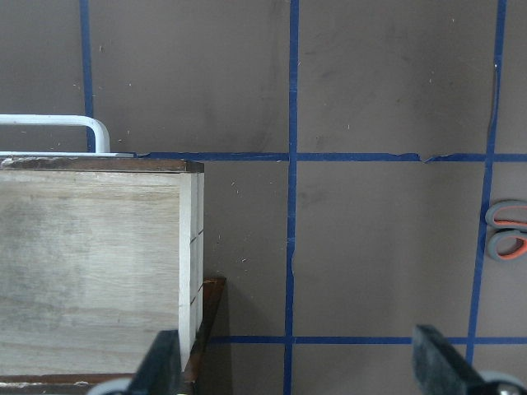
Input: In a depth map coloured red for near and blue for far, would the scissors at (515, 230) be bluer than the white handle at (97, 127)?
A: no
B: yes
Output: B
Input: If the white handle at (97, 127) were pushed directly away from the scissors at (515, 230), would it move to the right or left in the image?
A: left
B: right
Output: A
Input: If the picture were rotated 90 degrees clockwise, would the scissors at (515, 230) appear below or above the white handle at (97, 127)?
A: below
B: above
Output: A
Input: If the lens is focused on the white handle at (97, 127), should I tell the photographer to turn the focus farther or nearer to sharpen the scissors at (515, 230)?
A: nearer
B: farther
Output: B
